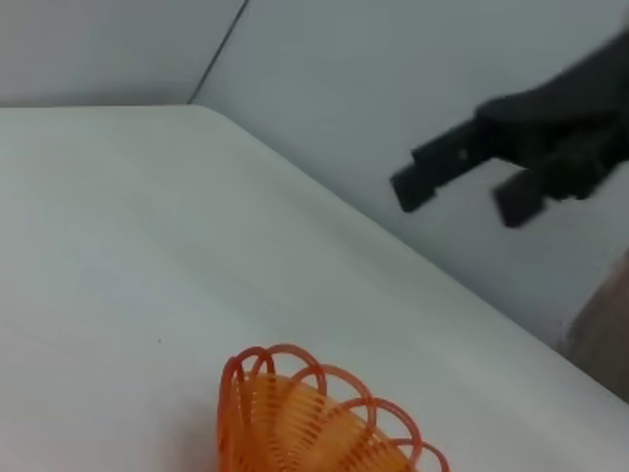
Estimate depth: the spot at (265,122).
98.9 cm
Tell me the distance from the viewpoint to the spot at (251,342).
61.6 cm
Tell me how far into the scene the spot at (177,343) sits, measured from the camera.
56.5 cm
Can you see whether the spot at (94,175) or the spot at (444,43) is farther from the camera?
the spot at (444,43)
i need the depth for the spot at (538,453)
70.1 cm
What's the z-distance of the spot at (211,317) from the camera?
61.5 cm
